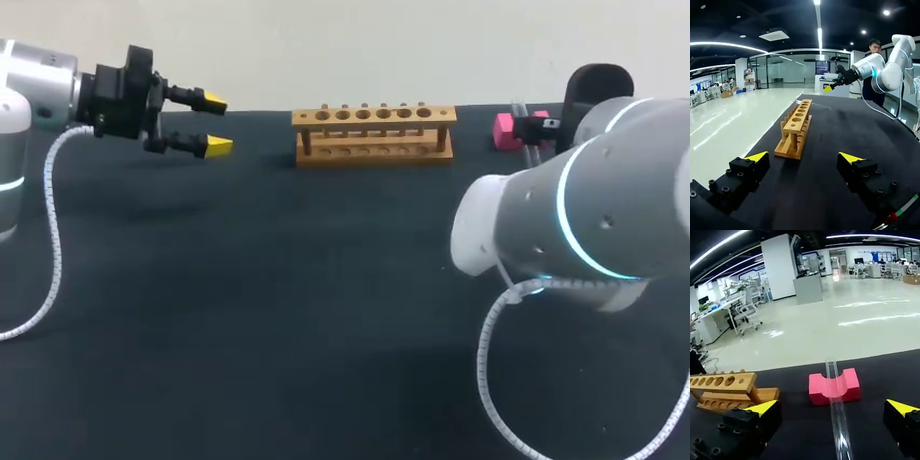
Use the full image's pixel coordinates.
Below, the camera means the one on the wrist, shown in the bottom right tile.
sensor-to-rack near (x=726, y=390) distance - 0.6 feet
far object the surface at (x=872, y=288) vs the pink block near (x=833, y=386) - The surface at (x=872, y=288)
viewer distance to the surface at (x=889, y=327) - 6.5 feet
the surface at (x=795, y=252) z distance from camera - 14.9 feet
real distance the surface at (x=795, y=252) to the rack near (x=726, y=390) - 18.3 feet
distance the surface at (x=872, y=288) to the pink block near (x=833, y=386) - 15.5 feet
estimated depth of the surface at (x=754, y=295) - 15.7 feet
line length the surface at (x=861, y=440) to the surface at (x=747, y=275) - 22.2 feet
